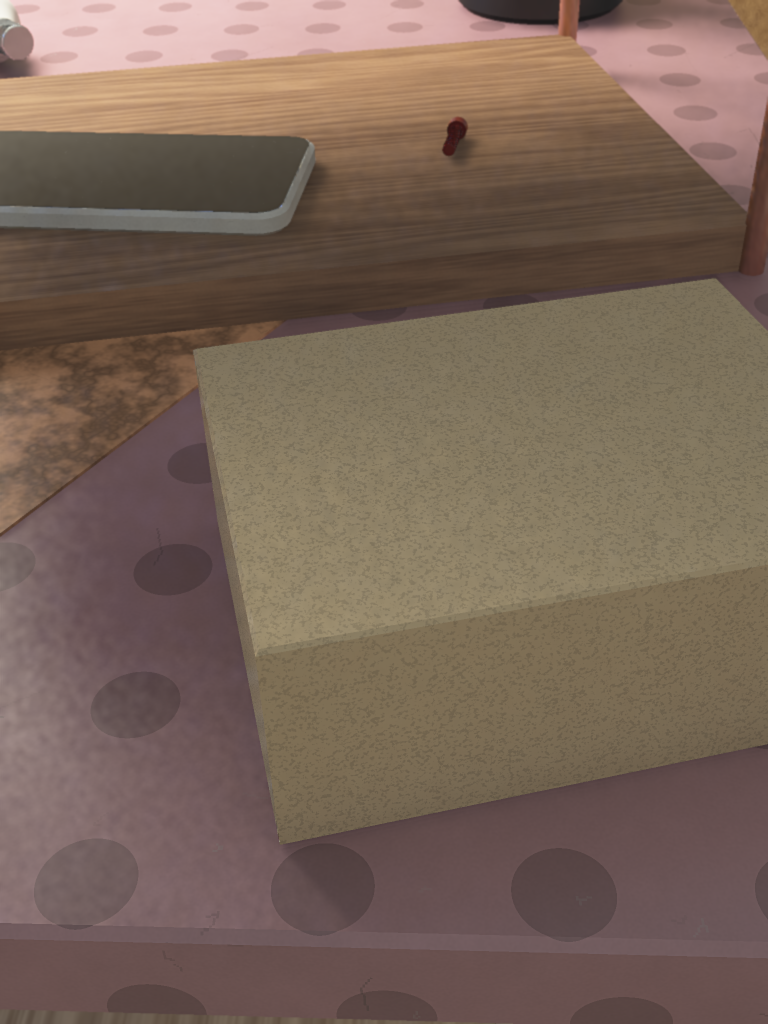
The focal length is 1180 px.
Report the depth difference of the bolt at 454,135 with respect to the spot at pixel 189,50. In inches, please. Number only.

-6.6

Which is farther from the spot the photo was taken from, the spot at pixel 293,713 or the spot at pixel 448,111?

spot at pixel 448,111

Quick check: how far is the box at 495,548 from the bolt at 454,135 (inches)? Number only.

11.0

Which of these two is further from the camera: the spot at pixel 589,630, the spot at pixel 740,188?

spot at pixel 740,188

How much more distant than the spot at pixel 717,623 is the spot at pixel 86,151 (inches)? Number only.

8.8

